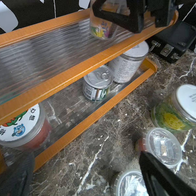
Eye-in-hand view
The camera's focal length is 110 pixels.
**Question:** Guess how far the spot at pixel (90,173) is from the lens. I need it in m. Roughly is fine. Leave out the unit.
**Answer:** 0.24

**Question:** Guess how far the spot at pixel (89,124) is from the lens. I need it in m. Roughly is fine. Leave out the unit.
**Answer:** 0.27

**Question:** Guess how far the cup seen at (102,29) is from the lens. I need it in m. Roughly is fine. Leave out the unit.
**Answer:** 0.19

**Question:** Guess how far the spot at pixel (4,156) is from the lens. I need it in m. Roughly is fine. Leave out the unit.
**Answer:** 0.22

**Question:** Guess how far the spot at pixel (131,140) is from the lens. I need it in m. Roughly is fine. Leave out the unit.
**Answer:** 0.29

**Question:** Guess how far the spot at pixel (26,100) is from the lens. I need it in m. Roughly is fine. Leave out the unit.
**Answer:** 0.13

